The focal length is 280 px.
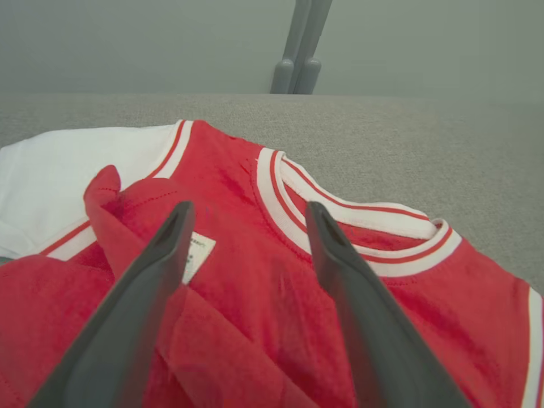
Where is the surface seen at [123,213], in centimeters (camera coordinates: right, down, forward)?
(-8.4, 0.6, 14.8)

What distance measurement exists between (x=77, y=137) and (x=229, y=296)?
15.3 centimetres

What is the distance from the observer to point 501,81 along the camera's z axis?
31.24 inches

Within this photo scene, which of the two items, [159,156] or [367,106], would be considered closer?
[159,156]

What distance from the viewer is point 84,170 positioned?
0.166 m

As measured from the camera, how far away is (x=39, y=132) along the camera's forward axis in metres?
0.204

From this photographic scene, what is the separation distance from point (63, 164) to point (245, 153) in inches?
4.97

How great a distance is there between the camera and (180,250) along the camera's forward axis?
0.268 ft

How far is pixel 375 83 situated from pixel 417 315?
65.8 cm

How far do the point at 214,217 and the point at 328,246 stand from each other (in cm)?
9.0

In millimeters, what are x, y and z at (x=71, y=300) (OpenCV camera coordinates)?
(-89, 43, 114)

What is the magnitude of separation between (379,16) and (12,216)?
66.9 centimetres

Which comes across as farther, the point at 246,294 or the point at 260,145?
the point at 260,145

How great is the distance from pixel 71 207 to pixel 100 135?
0.213 ft

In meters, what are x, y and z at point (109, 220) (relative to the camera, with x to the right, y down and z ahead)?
(-0.080, 0.008, 0.128)

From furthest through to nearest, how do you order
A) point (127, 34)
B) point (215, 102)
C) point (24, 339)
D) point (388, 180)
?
point (127, 34)
point (215, 102)
point (388, 180)
point (24, 339)

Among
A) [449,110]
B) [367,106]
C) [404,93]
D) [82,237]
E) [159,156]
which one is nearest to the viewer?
[82,237]

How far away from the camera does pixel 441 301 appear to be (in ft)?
0.587

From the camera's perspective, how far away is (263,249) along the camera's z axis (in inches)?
6.06

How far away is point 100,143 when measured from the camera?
0.602ft

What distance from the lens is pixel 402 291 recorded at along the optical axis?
0.178 m

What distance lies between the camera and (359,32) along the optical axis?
572mm

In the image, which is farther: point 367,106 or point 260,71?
point 260,71
